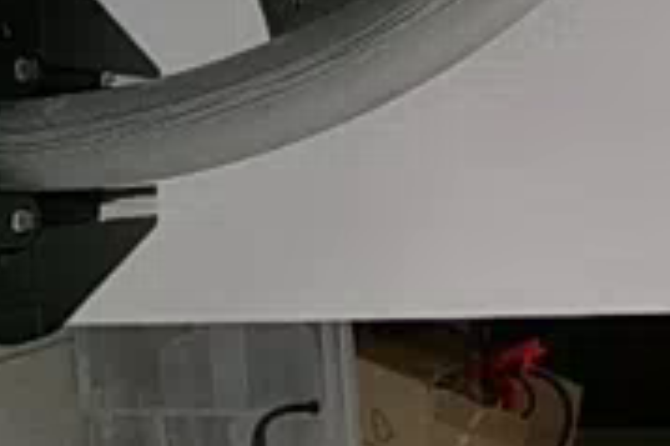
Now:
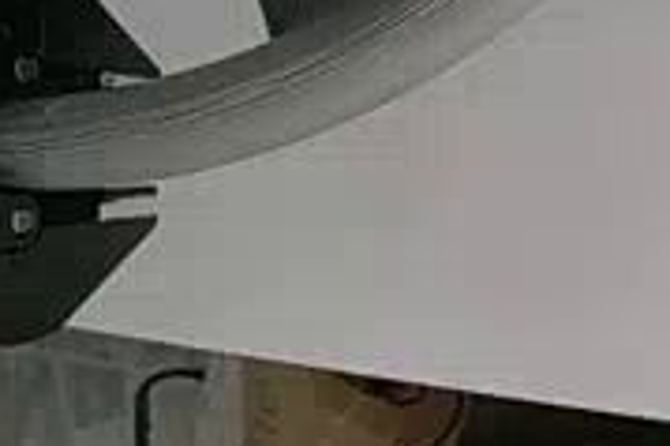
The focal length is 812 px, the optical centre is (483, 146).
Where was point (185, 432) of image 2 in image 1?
out of view
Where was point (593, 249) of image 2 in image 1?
out of view
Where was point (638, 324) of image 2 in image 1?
out of view
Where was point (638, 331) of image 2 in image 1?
out of view
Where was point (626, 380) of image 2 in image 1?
out of view
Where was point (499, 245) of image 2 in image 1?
out of view
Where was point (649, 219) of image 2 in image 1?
out of view
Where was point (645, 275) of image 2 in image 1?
out of view
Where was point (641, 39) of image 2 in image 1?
out of view
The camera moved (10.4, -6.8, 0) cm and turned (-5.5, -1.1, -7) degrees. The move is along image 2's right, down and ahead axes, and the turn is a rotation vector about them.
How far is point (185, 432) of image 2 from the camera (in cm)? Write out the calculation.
Match in image 1: out of view, so can't triangulate
Depth ≈ 77.0 cm
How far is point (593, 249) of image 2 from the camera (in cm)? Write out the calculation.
Match in image 1: out of view, so can't triangulate
Depth ≈ 38.7 cm
